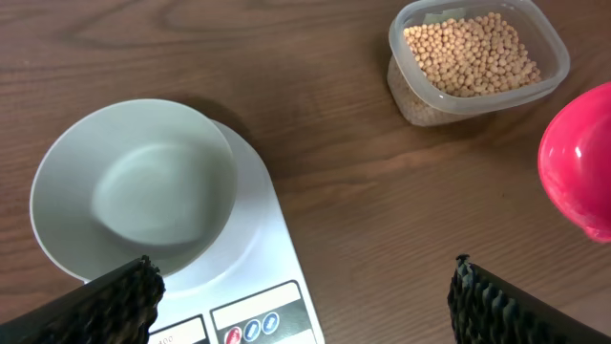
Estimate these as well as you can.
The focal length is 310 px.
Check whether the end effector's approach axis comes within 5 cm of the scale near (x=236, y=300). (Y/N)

N

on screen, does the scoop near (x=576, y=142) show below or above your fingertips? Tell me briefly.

In the photo, the scoop near (x=576, y=142) is above the fingertips.

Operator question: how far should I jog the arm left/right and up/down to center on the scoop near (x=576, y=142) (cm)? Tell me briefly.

About 12.4 cm right and 2.2 cm up.

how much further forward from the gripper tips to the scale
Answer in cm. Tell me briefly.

9.4 cm or so.

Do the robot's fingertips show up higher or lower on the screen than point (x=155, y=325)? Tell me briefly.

In the picture, the robot's fingertips appear higher than point (x=155, y=325).

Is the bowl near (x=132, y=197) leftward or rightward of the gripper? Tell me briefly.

Left, judging by the image.

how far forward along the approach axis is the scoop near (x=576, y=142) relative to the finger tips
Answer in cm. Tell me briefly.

6.2 cm or so.

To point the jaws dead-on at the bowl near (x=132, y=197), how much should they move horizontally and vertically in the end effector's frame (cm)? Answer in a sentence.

You'd move 13.0 cm left and 4.5 cm down.

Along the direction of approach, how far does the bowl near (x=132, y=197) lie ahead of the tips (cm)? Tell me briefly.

Close to 12.5 cm.

